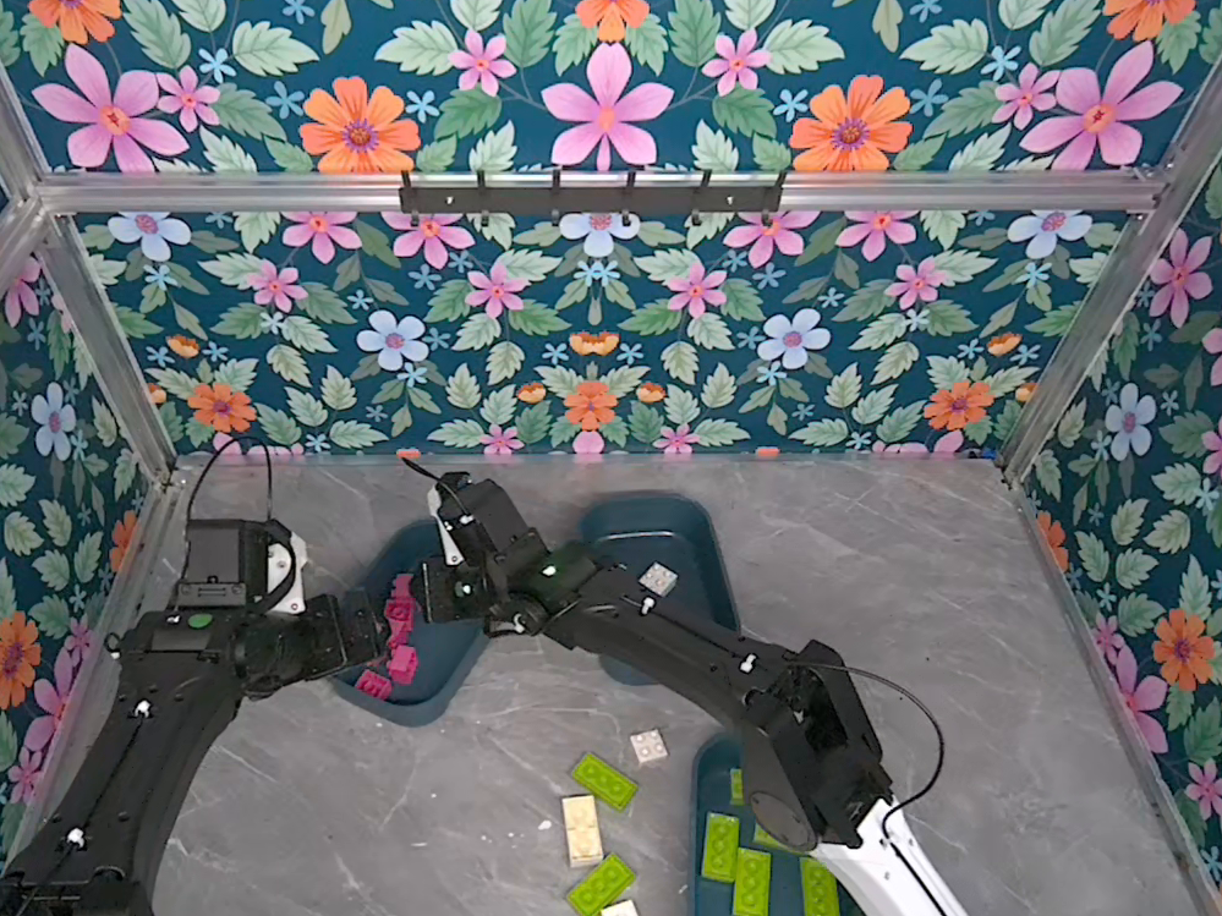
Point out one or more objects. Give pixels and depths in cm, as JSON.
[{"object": "green long brick", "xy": [752, 878], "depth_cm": 86.1}, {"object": "green long brick", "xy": [723, 845], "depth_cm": 88.4}, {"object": "green long brick", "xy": [612, 876], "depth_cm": 87.0}, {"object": "white small brick", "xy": [648, 747], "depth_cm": 95.0}, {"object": "black bracket on rail", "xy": [557, 202], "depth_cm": 93.3}]
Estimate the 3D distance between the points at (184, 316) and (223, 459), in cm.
23.7
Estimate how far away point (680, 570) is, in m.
1.083
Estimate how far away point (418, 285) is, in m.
1.050
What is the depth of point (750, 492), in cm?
118.8
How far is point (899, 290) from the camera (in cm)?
106.5
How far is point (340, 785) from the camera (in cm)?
93.9
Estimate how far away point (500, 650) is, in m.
1.034
